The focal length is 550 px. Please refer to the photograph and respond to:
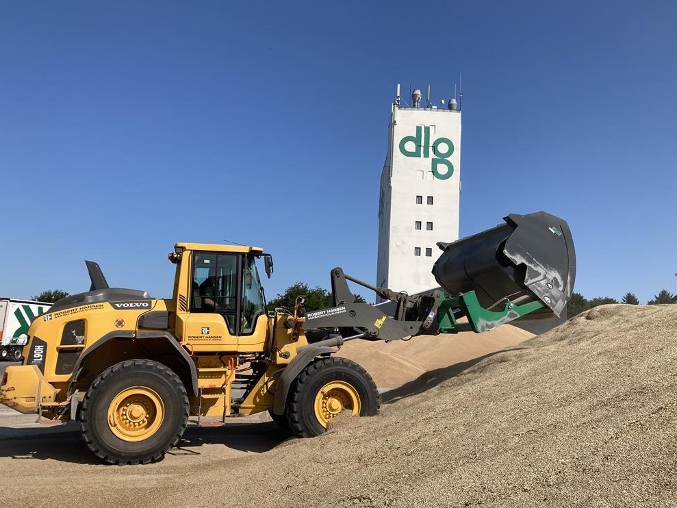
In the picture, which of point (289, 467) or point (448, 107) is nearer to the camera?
point (289, 467)

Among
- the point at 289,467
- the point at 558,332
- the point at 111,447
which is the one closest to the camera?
the point at 289,467

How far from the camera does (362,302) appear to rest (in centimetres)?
816

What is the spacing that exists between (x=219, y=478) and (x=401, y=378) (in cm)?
919

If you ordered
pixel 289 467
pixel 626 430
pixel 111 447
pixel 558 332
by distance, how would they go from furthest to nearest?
pixel 558 332, pixel 111 447, pixel 289 467, pixel 626 430

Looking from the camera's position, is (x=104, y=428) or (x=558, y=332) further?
(x=558, y=332)

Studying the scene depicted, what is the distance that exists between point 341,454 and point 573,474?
2.44m

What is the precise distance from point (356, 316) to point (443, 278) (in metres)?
3.01

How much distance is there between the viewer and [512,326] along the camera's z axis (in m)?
23.2

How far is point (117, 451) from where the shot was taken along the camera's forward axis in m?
6.48

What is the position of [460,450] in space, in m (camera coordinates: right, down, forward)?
(1.00, 1.61, 4.51)

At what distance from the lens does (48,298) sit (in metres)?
54.3

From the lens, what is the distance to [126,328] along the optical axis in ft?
23.4

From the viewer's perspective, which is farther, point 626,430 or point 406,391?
point 406,391

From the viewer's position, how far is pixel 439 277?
35.4 feet

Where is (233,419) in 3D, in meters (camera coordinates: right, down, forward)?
(-1.93, 3.05, 10.21)

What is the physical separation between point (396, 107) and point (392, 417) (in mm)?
46306

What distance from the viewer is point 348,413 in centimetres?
718

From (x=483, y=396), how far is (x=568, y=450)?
2.29 metres

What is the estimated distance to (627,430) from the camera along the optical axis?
3.99m

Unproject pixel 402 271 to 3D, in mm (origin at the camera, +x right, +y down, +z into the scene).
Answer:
(5654, 1547, 48962)

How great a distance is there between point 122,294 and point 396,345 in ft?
46.0

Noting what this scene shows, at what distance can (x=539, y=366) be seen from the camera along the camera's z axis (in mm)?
6989
